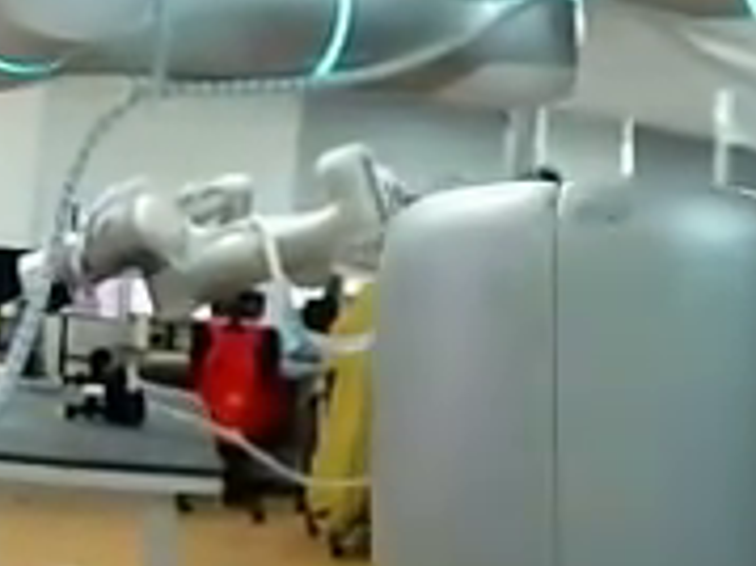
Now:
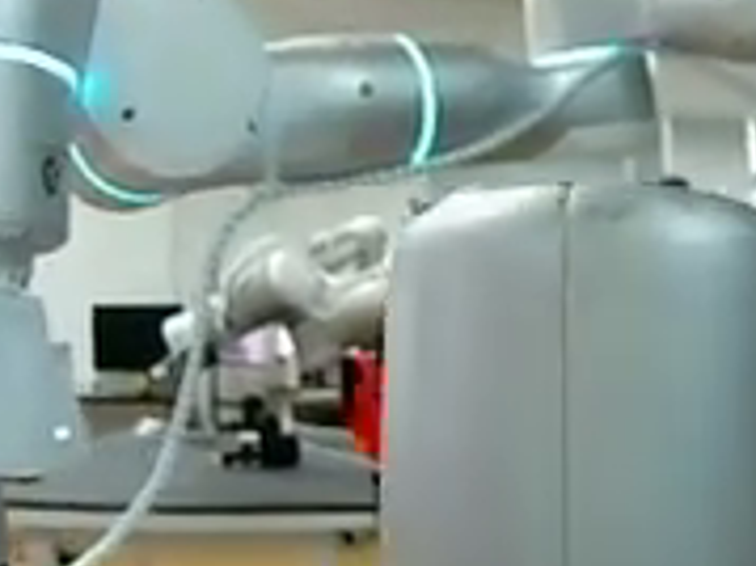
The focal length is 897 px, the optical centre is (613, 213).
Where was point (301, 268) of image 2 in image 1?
[168, 215]
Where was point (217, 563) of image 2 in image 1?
[53, 519]
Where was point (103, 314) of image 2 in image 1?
out of view
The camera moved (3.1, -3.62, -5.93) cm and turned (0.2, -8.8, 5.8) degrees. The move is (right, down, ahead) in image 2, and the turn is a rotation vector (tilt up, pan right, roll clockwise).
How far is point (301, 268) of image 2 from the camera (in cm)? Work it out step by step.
In image 1: (168, 215)
Lens distortion: too large to triangulate
Depth ≈ 152.9 cm
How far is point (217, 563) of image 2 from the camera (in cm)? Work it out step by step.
In image 1: (53, 519)
Lens distortion: too large to triangulate
Depth ≈ 325.8 cm
